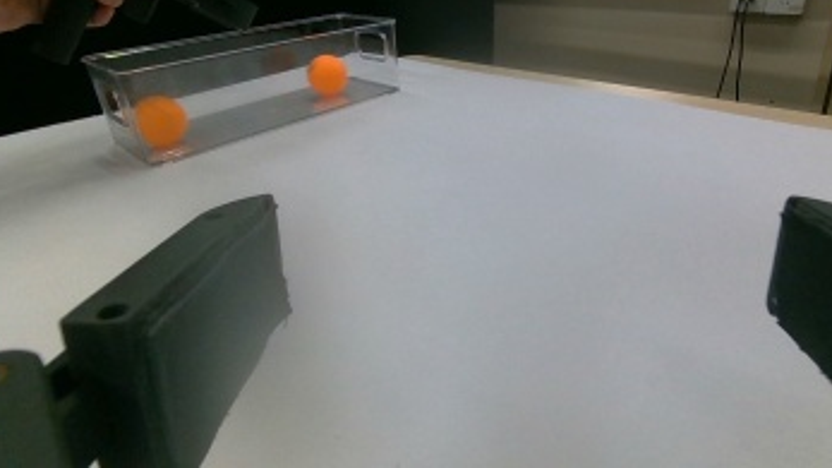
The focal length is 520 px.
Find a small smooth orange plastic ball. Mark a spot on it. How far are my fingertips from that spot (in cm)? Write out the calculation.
Where the fingertips would meet: pixel (517, 210), depth ≈ 11.2 cm
Small smooth orange plastic ball: pixel (161, 116), depth ≈ 37.6 cm
Ahead = object depth - fingertip depth = 37.6 - 11.2 = 26.4 cm
Right of the fingertips ≈ -23.7 cm
Down from the fingertips ≈ -5.2 cm
Distance = √(ahead² + right² + down²) = √(26.4² + (-23.7)² + (-5.2)²) = 35.9 cm
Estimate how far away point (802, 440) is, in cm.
15.9
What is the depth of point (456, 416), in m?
0.176
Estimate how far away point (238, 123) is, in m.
0.426
